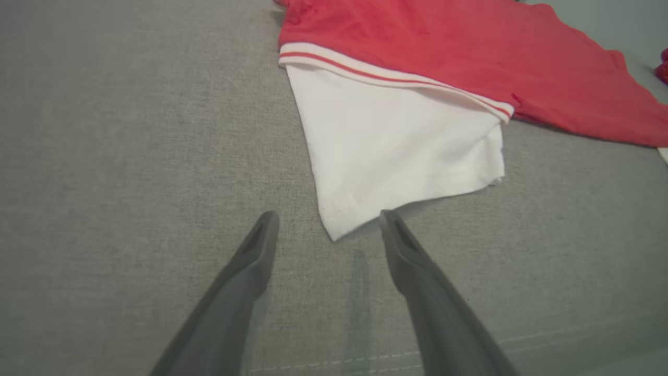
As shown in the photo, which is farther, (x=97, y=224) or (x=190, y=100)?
(x=190, y=100)

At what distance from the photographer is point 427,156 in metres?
0.142

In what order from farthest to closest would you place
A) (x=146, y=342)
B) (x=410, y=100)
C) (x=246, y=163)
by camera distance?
(x=410, y=100) > (x=246, y=163) > (x=146, y=342)

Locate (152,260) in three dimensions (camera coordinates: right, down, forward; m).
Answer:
(-0.077, 0.026, 0.107)

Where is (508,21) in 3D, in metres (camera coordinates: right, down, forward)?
(0.192, -0.196, 0.267)

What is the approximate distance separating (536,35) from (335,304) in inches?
13.90

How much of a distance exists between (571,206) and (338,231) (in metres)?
0.161

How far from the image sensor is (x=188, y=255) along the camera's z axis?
110mm

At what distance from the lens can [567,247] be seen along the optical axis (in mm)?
152

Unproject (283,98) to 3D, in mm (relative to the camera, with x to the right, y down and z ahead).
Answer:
(-30, -61, 152)

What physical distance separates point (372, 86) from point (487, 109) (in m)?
0.077

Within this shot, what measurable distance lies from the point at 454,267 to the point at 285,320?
0.292ft

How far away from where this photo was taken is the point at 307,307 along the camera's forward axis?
114 mm

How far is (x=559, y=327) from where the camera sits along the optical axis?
0.443 ft

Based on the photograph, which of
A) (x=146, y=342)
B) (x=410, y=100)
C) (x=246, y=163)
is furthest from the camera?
(x=410, y=100)

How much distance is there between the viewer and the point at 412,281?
0.075 metres

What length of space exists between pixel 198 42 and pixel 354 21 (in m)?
0.110

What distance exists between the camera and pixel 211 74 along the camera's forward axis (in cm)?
15.0

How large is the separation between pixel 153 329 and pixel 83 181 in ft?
0.245

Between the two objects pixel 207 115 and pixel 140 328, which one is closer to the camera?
pixel 140 328

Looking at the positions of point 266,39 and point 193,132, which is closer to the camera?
point 193,132

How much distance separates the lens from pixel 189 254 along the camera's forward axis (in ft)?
0.362

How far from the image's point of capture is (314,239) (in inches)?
4.87
